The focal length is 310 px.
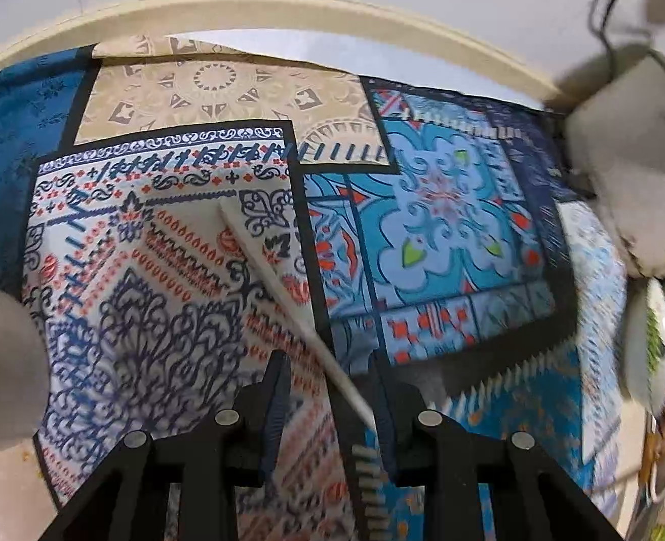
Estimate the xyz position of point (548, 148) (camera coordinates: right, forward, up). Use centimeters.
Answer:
(23.8, 26.4, 13.7)

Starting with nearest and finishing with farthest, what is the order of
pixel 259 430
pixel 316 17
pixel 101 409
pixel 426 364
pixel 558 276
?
pixel 259 430, pixel 101 409, pixel 426 364, pixel 316 17, pixel 558 276

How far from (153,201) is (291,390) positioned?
0.396ft

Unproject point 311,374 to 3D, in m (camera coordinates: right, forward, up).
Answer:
(-0.010, 0.145, -0.050)

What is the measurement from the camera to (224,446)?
0.224 feet

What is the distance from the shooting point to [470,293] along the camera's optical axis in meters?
0.185

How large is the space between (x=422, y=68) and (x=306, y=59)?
0.109 metres

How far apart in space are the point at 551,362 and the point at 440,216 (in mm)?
149

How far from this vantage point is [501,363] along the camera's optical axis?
180mm

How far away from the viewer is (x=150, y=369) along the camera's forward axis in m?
0.123

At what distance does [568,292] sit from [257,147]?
271mm

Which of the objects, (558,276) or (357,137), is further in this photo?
(558,276)

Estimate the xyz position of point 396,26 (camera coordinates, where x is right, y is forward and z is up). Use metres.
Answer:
(0.054, 0.201, 0.208)

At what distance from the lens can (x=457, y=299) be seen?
18.0cm

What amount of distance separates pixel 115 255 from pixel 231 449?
0.385 ft

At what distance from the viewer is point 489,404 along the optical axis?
0.169 metres

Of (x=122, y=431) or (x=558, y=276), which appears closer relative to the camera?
(x=122, y=431)

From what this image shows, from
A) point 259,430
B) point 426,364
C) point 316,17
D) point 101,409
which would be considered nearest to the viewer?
point 259,430

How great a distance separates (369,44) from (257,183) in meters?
0.166

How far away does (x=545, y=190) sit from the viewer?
0.768ft

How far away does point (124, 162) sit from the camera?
142mm

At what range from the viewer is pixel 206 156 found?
15.8 cm

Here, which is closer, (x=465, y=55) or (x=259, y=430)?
(x=259, y=430)
